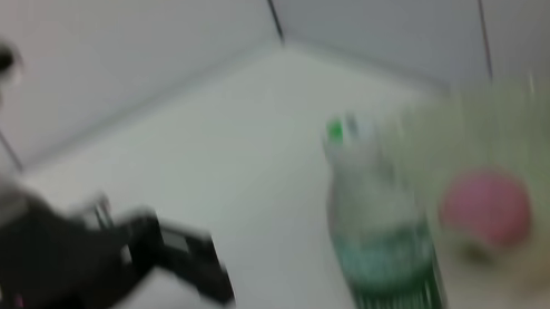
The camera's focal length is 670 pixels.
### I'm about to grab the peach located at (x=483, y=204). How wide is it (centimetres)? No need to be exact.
Probably around 6 centimetres.

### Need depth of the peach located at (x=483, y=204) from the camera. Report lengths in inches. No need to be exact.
About 19 inches from the camera.

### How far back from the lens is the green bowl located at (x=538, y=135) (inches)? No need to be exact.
Looks like 23 inches.

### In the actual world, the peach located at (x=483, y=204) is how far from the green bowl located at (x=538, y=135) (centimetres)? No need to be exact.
They're about 13 centimetres apart.

